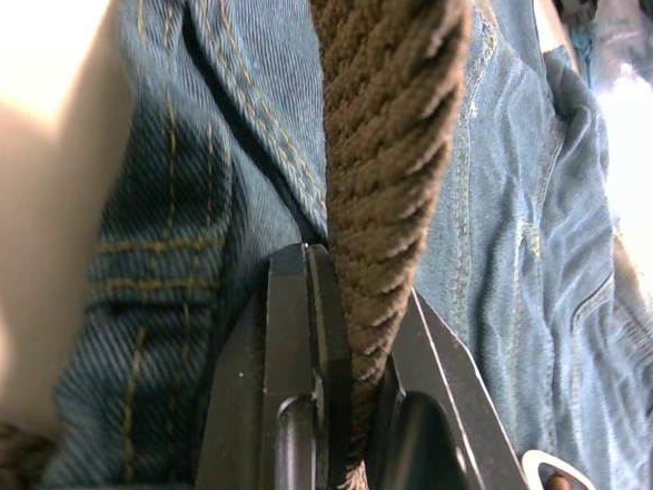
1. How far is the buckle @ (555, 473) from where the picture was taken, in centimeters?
15.8
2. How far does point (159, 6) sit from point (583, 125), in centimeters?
29.4
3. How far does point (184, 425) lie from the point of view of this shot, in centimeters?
7.1
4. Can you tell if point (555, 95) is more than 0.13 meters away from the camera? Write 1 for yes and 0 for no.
1
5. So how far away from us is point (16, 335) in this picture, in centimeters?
6.5
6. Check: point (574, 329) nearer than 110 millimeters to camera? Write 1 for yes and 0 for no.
0
